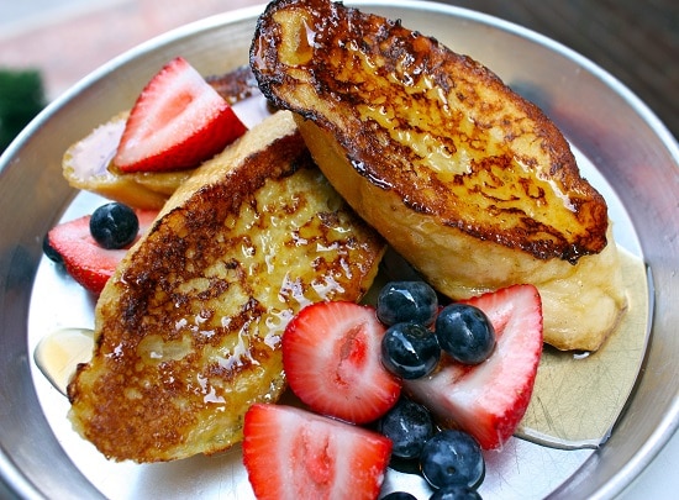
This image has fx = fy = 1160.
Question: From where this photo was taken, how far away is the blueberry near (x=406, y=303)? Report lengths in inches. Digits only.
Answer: 11

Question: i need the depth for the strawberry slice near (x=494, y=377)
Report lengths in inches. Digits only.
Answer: 11

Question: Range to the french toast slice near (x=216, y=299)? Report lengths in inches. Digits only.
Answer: 11

